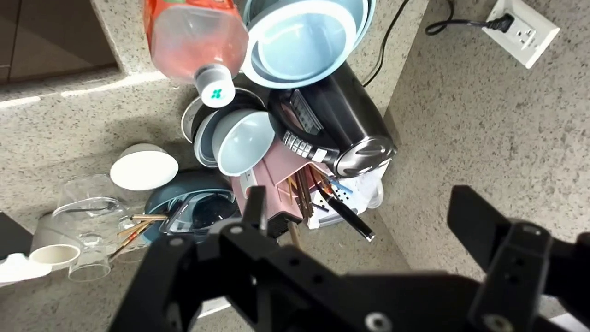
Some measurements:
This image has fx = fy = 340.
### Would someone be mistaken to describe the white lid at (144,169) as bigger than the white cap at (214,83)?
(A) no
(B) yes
(A)

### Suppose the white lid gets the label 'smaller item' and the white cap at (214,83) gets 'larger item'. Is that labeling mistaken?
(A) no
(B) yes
(B)

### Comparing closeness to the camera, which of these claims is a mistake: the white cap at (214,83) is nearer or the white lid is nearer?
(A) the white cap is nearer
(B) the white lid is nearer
(B)

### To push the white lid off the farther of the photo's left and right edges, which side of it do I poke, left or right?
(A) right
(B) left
(B)

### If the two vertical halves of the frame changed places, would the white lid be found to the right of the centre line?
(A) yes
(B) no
(A)

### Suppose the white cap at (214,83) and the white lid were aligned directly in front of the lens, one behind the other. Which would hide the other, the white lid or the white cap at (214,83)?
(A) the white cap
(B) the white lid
(A)

